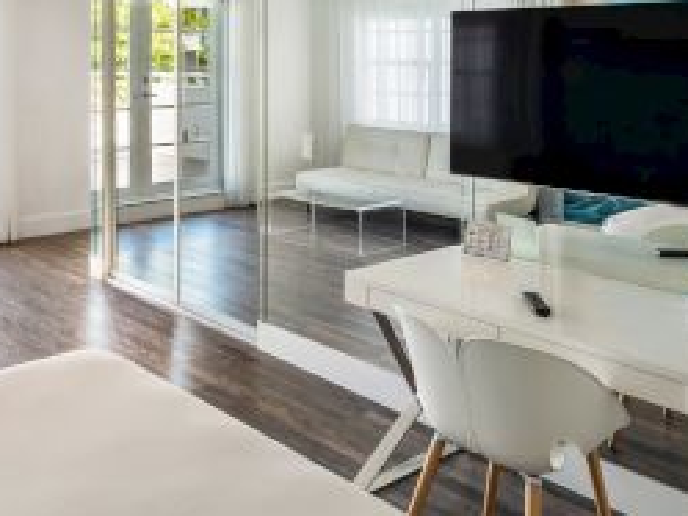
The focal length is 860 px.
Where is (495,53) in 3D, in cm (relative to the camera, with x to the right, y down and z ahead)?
(50, -70, 296)

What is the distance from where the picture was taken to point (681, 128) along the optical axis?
2.57 m

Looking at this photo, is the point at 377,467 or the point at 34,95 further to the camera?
the point at 34,95

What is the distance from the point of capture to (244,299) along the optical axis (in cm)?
465

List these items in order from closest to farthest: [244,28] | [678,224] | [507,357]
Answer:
[507,357] < [678,224] < [244,28]

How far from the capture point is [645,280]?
2.79m

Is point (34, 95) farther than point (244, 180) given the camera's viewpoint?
Yes

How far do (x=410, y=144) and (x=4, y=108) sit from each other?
12.9 feet

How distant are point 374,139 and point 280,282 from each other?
3.22 ft

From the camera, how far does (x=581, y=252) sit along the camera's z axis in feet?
9.62

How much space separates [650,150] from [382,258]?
3.99ft

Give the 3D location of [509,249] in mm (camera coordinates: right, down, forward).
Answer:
(556, -37, 3064)

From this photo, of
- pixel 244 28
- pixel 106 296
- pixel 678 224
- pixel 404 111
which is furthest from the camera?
pixel 106 296

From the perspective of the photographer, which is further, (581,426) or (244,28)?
(244,28)

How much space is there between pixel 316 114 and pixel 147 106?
243 cm

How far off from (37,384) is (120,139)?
391 cm

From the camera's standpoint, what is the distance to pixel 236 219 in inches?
185

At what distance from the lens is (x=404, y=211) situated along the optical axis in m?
3.52

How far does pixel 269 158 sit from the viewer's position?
4223 mm

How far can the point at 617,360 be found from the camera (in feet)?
7.39

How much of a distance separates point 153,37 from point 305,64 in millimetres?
1882

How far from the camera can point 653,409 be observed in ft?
9.90

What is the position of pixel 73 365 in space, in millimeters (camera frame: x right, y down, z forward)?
(-743, 294, 2293)
